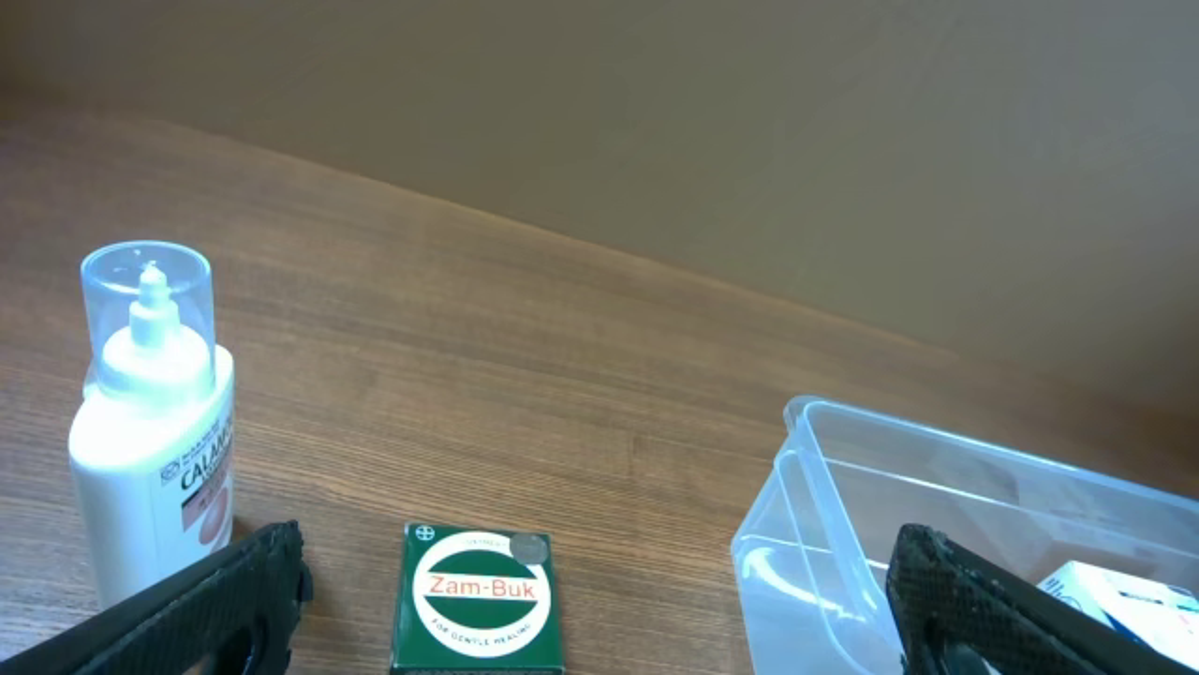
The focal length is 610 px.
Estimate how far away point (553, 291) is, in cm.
51.4
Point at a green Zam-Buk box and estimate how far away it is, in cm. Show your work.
Location: (476, 606)
Endpoints: (398, 599), (557, 599)
Apparent span = 557 − 398 = 159 px
True span ≈ 6.3 cm
Depth = focal length × true span / apparent span = 610 × 6.3 / 159 = 24.2 cm
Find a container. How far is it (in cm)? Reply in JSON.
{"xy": [872, 475], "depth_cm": 31.8}
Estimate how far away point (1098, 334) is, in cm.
67.6
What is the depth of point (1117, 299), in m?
0.651
